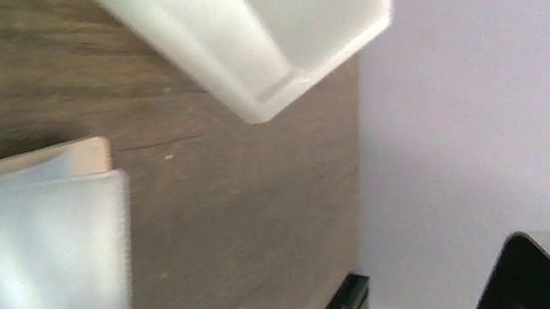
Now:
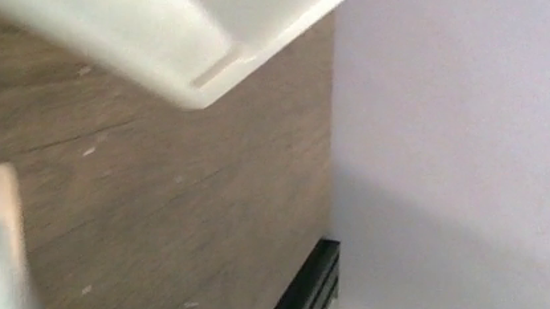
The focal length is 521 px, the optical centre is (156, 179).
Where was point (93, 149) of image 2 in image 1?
[171, 155]
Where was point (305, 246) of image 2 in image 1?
[337, 274]
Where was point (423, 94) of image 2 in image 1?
[448, 132]
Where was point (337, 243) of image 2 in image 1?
[365, 278]
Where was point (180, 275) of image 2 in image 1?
[234, 278]
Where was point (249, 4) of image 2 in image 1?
[303, 36]
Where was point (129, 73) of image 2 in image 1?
[211, 87]
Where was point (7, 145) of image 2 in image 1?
[113, 143]
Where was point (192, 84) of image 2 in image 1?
[258, 99]
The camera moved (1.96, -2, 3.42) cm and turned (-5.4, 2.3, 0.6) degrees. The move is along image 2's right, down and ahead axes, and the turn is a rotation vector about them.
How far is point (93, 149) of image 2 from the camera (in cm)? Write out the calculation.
In image 1: (171, 155)
Lens distortion: small
With the camera's turn undone = (171, 155) rotated by (5.4, -2.3, -0.6) degrees = (150, 105)
Parallax in x = 150 - 93 = 57 px
Pixels from centre = 150 - 156 = -6 px
Depth = (focal length × move right - pixels from centre × move ahead) / parallax = (521 × 1.96 - (-6) × 3.42) / 57 = (1021.16 - (-20.52)) / 57 = 1041.68 / 57 = 18.3 cm
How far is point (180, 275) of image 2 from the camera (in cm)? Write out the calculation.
In image 1: (234, 278)
Lens distortion: small
With the camera's turn undone = (234, 278) rotated by (5.4, -2.3, -0.6) degrees = (213, 227)
Parallax in y = 227 - 275 = -48 px
Pixels from centre = 227 - 179 = 48 px
Depth = (focal length × move down - pixels from centre × move ahead) / parallax = (521 × (-2) - 48 × 3.42) / (-48) = (-1042 - 164.16) / (-48) = -1206.16 / (-48) = 25.1 cm
